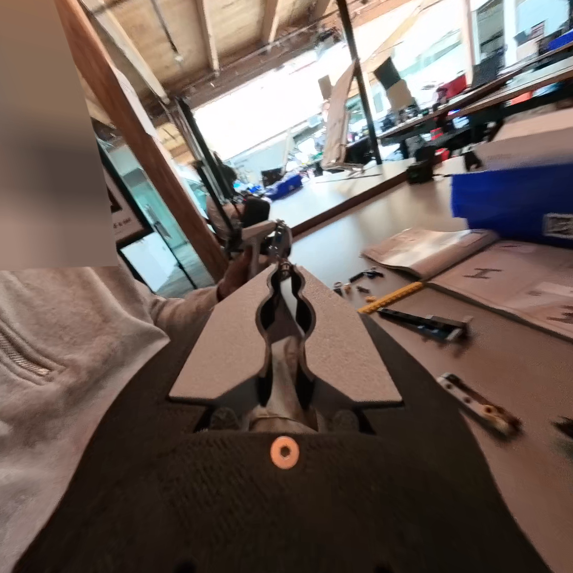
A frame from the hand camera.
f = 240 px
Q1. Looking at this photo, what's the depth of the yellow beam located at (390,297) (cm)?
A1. 33.6 centimetres

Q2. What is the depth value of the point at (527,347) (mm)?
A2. 210 millimetres

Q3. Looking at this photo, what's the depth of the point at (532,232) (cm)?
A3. 31.1 centimetres

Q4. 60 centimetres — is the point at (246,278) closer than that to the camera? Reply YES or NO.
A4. YES

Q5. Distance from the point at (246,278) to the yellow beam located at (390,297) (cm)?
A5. 20.4 centimetres

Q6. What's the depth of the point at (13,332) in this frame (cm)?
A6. 19.0 centimetres

